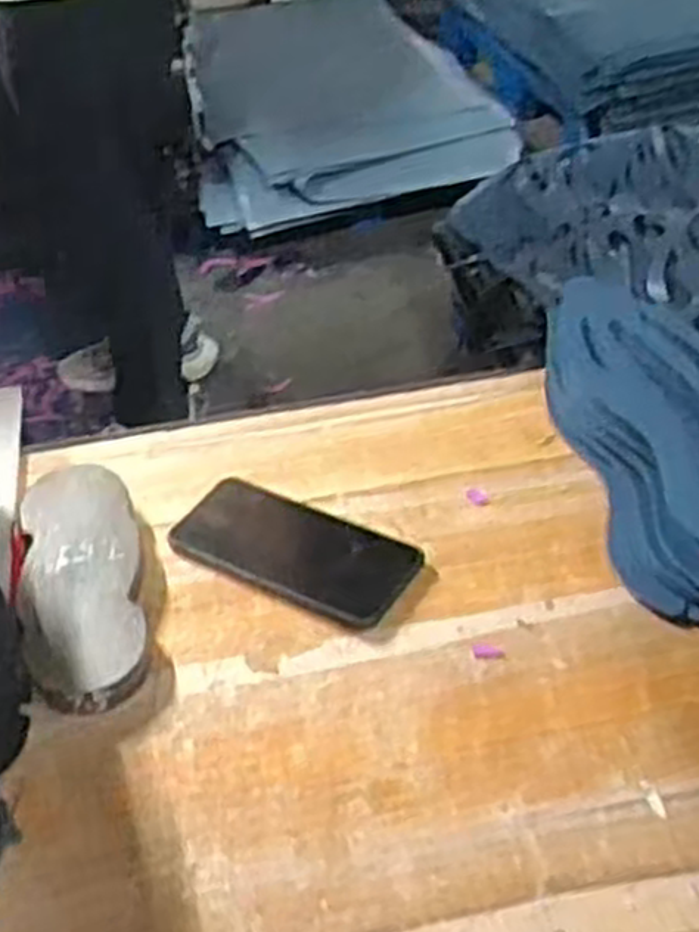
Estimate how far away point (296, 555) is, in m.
0.734
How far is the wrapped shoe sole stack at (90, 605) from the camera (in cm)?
72.0
